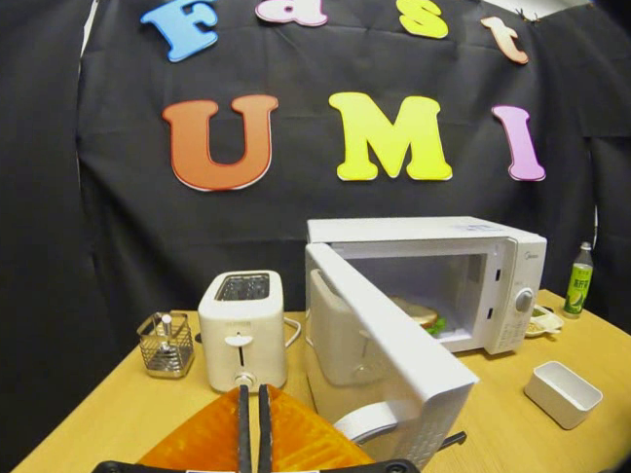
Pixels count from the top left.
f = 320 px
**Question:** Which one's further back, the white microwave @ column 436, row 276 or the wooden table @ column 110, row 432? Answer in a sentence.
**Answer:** It's the white microwave.

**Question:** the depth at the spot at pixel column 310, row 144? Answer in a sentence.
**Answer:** I'd say 767 mm.

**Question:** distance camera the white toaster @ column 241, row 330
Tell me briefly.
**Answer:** Roughly 351 mm.

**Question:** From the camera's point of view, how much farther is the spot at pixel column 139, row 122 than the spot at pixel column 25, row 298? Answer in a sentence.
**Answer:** The gap is 212 mm.

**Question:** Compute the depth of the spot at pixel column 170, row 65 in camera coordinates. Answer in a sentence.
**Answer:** The depth is 673 mm.

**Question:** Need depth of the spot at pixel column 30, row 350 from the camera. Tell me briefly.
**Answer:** Around 440 mm.

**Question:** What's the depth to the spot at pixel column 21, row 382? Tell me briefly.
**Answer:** Maybe 392 mm.

